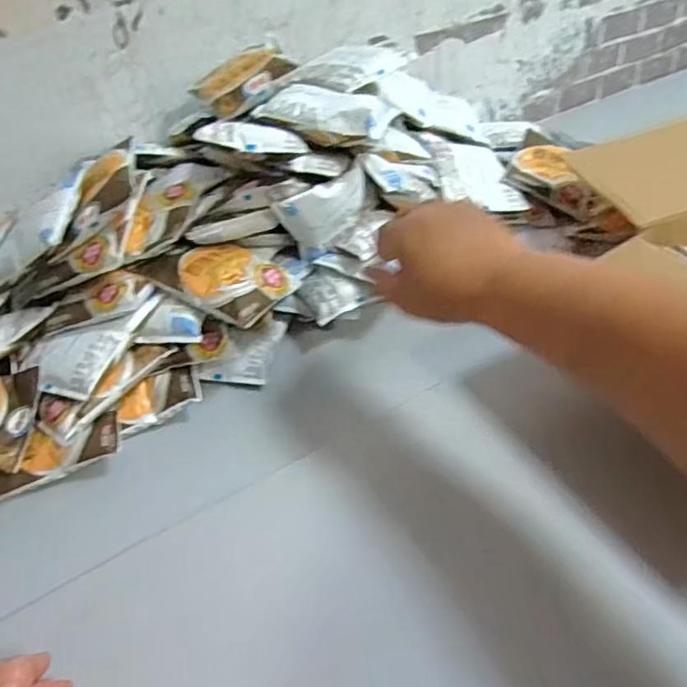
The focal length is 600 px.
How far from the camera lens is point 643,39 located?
3.832 ft

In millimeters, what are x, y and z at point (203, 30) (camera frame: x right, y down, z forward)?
(-164, -363, 710)

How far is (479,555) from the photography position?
1.363 ft

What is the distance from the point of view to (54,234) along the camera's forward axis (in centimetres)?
50.3

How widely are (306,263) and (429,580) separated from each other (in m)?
0.347

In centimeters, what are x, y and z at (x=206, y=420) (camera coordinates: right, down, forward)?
(-13.0, 7.4, 56.0)

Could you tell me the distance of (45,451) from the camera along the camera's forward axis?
49.9 centimetres

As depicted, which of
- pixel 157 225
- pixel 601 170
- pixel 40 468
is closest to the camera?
pixel 40 468

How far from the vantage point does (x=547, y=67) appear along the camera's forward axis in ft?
3.480

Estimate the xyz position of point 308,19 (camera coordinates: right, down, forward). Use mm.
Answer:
(-46, -410, 781)

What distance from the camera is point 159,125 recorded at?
725 mm

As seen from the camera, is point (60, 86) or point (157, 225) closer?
point (157, 225)

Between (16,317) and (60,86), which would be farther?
(60,86)

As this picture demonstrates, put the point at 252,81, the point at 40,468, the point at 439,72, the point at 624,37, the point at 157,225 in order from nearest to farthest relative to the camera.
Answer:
the point at 40,468
the point at 157,225
the point at 252,81
the point at 439,72
the point at 624,37

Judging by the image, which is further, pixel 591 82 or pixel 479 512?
pixel 591 82

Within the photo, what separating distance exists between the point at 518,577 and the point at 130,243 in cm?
42.0

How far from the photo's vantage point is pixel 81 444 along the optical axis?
1.646 feet

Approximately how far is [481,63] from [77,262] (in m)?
0.739

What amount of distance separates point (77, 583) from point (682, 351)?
410 millimetres

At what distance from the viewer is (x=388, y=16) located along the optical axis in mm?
848

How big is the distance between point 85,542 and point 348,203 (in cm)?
40.3

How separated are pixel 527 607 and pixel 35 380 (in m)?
0.438

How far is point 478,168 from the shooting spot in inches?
27.05
